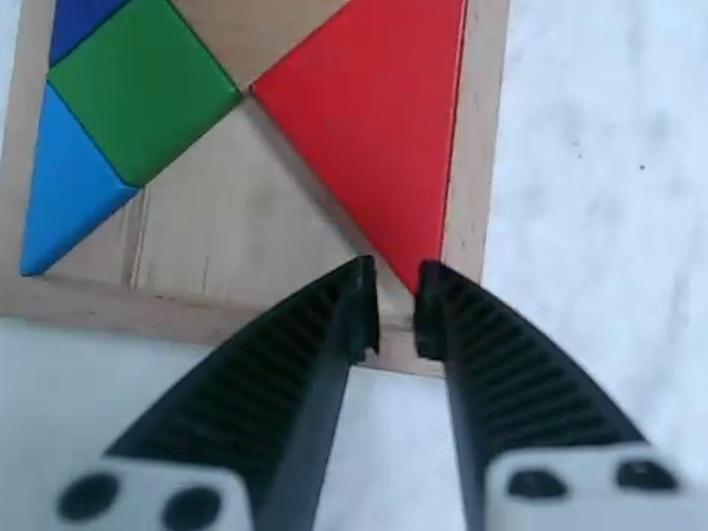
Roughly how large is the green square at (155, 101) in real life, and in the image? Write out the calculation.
True span ≈ 3.6 cm
Endpoints: (95, 31), (191, 143)
Span in the image = √((191 − 95)² + (143 − 31)²) = 148 px
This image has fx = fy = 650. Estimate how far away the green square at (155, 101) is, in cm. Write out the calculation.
Distance from the camera = focal length × true span ÷ span in the image = 650 × 3.6 ÷ 148 = 15.8 cm
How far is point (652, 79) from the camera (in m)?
0.15
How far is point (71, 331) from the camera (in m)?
0.17
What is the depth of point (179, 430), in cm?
8.5
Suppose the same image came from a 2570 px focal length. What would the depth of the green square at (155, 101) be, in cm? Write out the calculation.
Distance from the camera = focal length × true span ÷ span in the image = 2570 × 3.6 ÷ 148 = 62.5 cm
